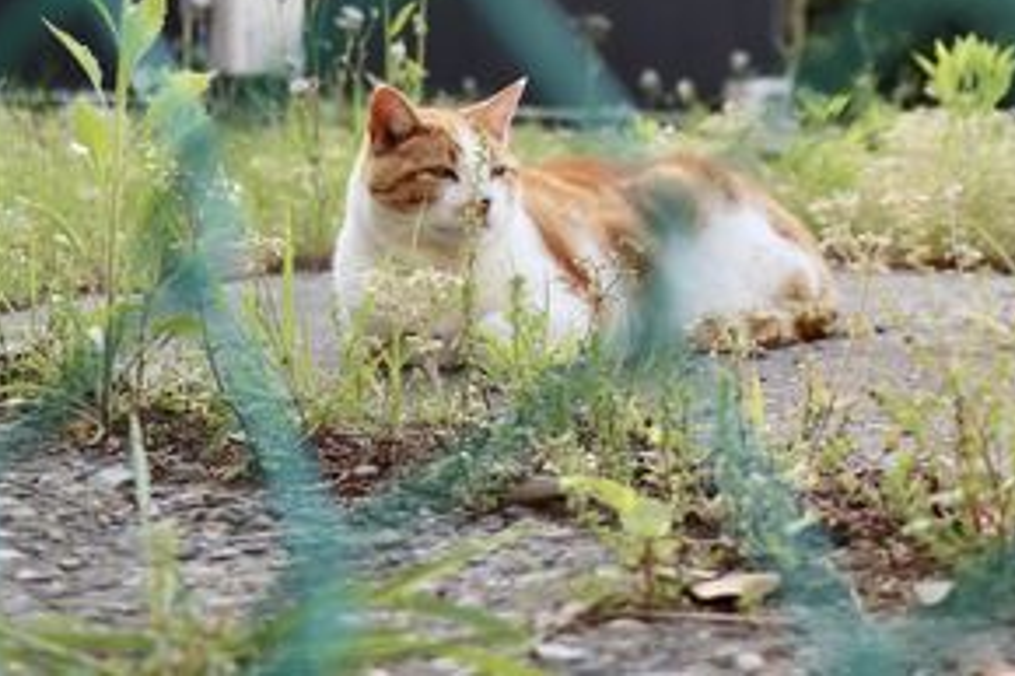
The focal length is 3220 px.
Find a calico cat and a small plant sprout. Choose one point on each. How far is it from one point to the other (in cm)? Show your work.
Calico cat: at (572, 232), depth ≈ 306.1 cm
Small plant sprout: at (134, 36), depth ≈ 229.8 cm
Gap across the image ≈ 31.1 cm
Depth gap = 306.1 − 229.8 = 76.3 cm
Straight-line distance = √(gap across the image² + depth gap²) = √(31.1² + 76.3²) = 82.4 cm
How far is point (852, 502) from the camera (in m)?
2.304
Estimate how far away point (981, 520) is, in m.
2.158
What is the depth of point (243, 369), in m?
2.456
